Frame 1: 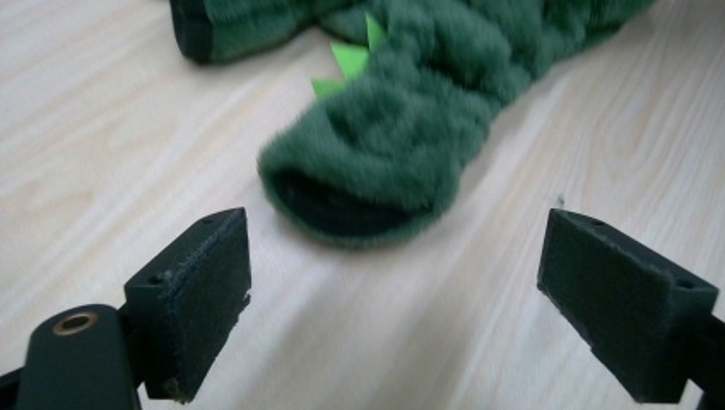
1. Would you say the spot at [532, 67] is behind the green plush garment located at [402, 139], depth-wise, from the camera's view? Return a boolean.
True
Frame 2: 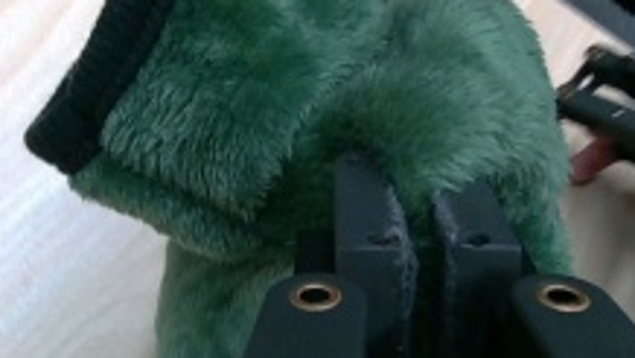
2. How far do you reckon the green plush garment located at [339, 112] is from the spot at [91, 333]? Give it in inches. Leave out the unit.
5.6
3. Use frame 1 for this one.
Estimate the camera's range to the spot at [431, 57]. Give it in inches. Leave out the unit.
5.8
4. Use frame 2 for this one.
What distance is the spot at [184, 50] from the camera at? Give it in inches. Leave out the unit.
4.4
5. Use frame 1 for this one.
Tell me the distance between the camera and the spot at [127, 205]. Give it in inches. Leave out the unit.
5.6
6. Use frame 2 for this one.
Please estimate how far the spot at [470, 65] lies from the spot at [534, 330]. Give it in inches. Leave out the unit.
1.9
